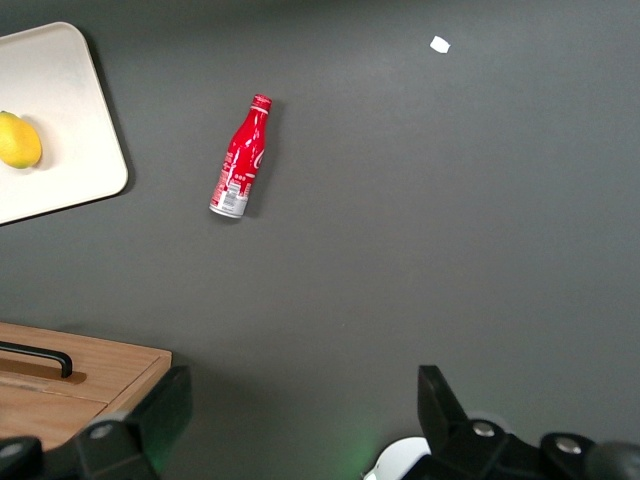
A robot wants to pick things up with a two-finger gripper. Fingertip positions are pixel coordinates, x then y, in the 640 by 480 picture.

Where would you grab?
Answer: [[224, 149], [267, 163]]

